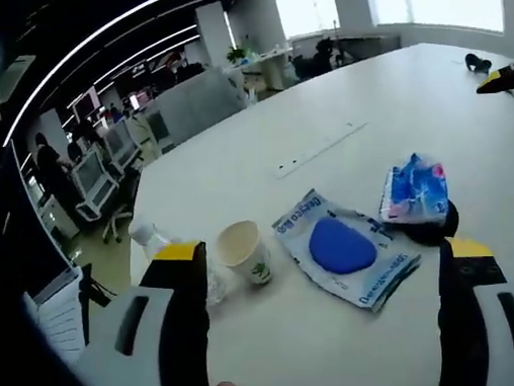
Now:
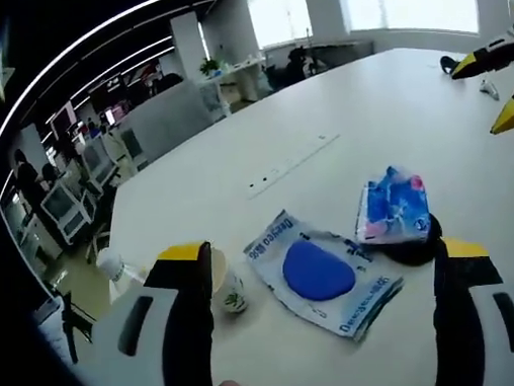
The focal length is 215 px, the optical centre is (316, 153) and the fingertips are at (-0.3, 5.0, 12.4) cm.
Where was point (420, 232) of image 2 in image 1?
[439, 214]
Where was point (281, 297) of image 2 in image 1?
[306, 269]
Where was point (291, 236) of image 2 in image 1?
[319, 213]
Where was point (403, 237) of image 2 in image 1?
[423, 218]
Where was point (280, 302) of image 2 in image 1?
[305, 274]
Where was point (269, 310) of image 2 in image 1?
[294, 281]
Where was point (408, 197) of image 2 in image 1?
[429, 183]
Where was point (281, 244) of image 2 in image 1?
[309, 220]
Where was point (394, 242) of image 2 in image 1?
[414, 222]
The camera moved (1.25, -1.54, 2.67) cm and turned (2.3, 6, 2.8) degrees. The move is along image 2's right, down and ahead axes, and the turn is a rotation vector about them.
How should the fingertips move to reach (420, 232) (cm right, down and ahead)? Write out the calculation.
In image 1: (439, 214)
Lens distortion: too large to triangulate
Estimated depth ≈ 23.6 cm
Right of the camera ≈ 13.2 cm
Down from the camera ≈ 10.0 cm
Offset = (right, down, depth) − fingertips = (13.2, 10.0, 23.6) − (-0.3, 5.0, 12.4) = (13.5, 5.0, 11.2) cm
Between the fingers? no
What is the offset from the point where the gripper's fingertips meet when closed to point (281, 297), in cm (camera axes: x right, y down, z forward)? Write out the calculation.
In image 1: (306, 269)
Lens distortion: too large to triangulate
Estimated depth ≈ 23.5 cm
Right of the camera ≈ -4.6 cm
Down from the camera ≈ 19.0 cm
Offset = (right, down, depth) − fingertips = (-4.6, 19.0, 23.5) − (-0.3, 5.0, 12.4) = (-4.3, 14.0, 11.1) cm
Between the fingers? no
